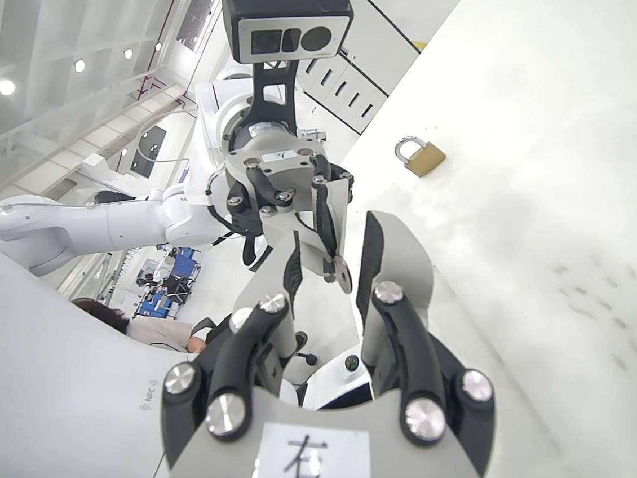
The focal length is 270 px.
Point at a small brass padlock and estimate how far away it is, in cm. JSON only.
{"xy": [428, 156], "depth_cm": 35.2}
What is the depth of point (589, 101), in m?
0.22
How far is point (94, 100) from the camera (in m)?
4.58
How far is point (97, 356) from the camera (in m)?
0.34
